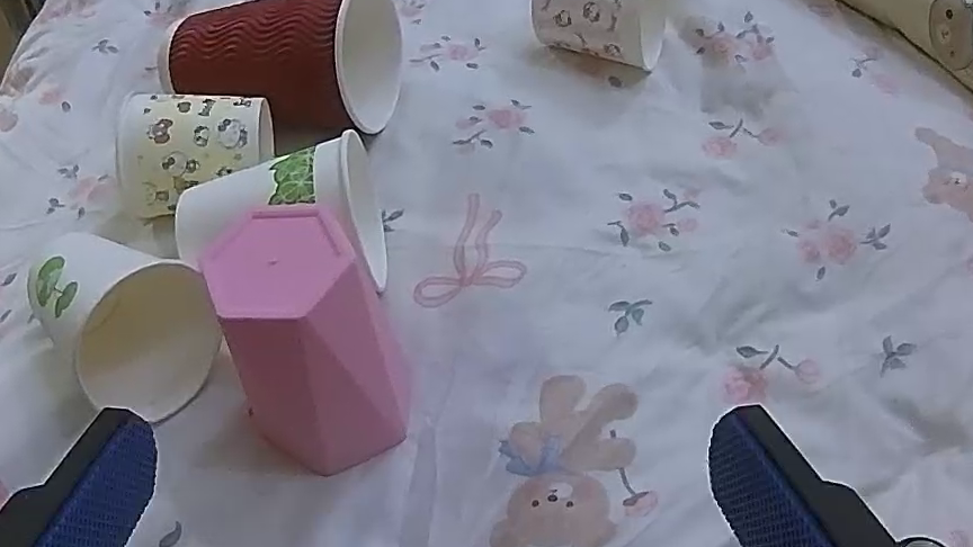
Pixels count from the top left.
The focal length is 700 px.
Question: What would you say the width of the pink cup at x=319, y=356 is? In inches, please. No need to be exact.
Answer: 2 in

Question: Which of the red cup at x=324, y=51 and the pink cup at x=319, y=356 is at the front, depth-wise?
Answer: the pink cup

